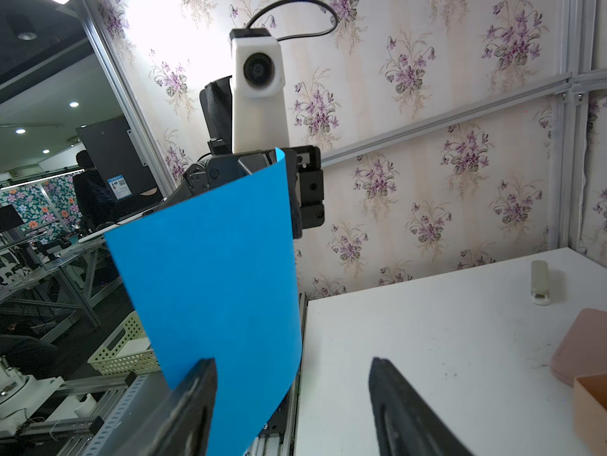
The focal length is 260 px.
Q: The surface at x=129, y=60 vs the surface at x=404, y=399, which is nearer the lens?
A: The surface at x=404, y=399
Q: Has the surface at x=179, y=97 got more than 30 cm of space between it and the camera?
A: Yes
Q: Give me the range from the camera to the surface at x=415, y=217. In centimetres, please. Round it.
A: 76 cm
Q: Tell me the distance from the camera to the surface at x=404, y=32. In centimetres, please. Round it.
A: 59 cm
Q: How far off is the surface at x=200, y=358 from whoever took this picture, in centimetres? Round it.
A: 9 cm
